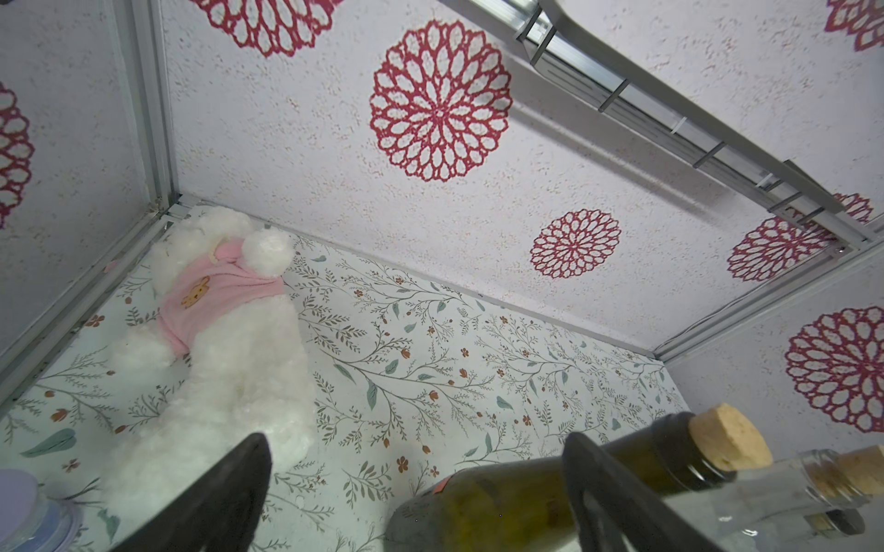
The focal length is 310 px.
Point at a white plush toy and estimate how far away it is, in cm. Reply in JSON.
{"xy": [228, 315], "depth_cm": 31.5}
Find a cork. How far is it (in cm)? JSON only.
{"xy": [725, 435], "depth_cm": 12.0}
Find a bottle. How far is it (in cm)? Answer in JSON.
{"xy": [498, 507], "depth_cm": 20.6}
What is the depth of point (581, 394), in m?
0.591
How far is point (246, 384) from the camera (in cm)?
28.6
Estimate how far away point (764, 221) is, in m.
0.581
